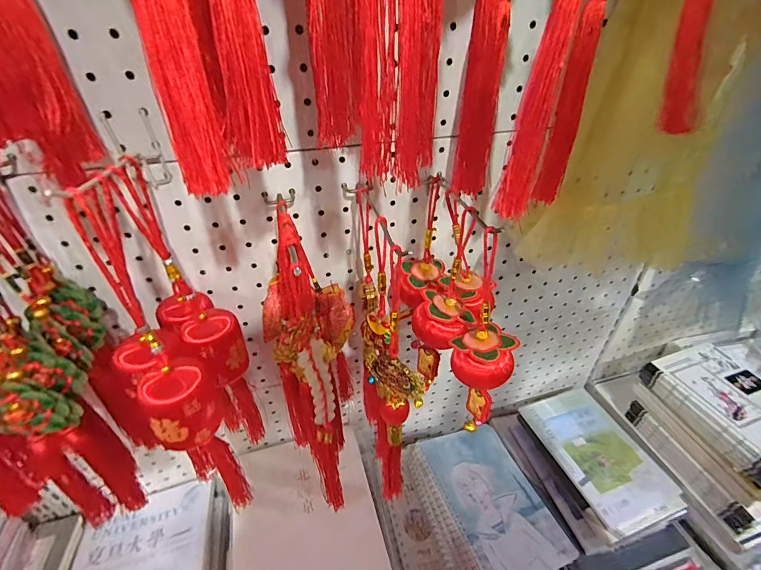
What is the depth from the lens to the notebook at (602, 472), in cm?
59.5
